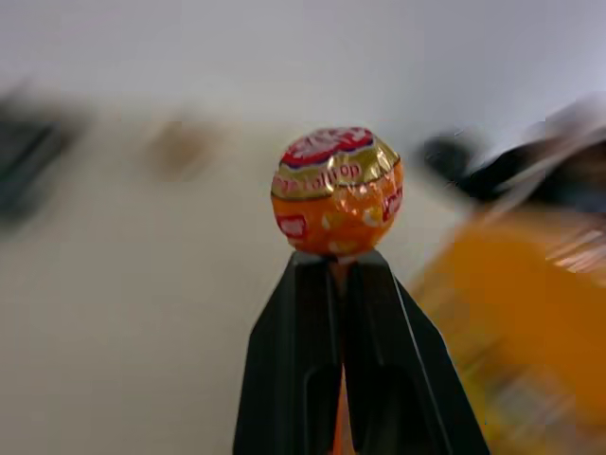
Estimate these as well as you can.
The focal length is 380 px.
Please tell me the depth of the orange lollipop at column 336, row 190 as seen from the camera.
0.074 metres
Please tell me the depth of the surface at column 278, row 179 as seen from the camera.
0.082 metres
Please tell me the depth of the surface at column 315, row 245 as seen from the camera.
0.077 metres
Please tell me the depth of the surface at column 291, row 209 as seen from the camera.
0.077 metres
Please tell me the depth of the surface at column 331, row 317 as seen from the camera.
0.066 metres
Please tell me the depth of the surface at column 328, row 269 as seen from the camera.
0.077 metres
